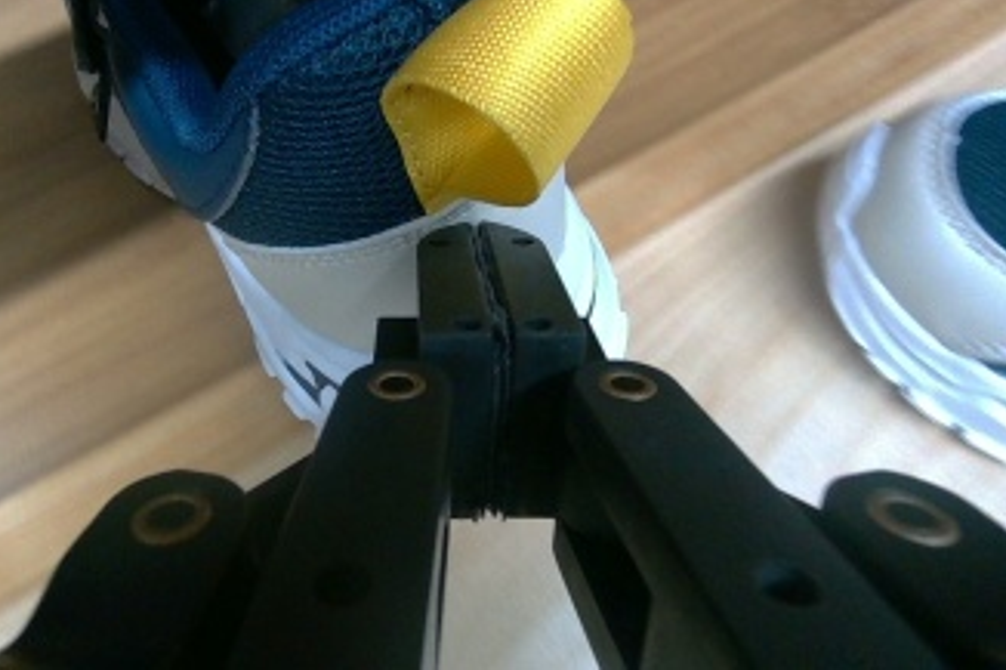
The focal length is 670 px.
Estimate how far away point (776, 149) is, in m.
0.198
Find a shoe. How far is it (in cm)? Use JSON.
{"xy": [955, 196], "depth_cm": 14.6}
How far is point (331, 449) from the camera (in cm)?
6.8
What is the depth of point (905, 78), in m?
0.206
